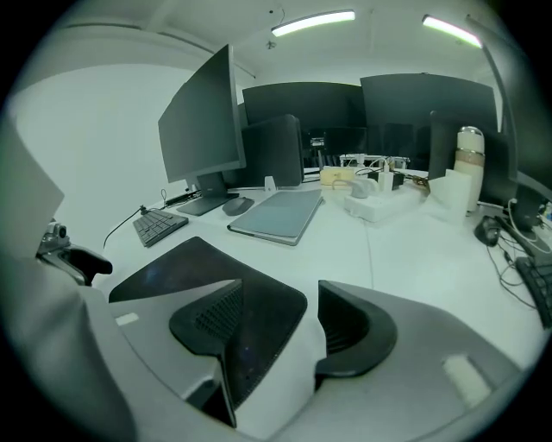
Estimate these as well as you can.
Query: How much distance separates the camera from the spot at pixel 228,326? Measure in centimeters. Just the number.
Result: 6.8
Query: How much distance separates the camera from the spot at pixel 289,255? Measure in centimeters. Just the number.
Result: 17.3
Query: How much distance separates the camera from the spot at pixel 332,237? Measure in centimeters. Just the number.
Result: 19.2
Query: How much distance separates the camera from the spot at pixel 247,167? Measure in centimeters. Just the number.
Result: 50.1
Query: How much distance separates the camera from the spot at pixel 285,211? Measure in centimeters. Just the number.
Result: 27.1
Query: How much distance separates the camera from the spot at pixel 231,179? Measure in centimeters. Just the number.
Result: 58.1
